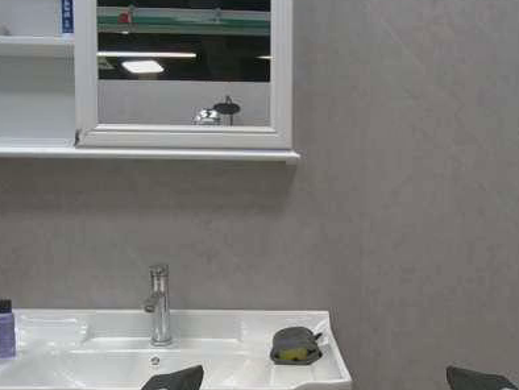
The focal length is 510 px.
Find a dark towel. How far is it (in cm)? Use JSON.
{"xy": [295, 347], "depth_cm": 106.7}
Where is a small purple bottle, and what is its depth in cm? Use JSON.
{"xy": [3, 328], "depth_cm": 106.0}
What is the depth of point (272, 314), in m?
1.264
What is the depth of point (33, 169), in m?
1.220
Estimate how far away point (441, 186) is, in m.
1.279
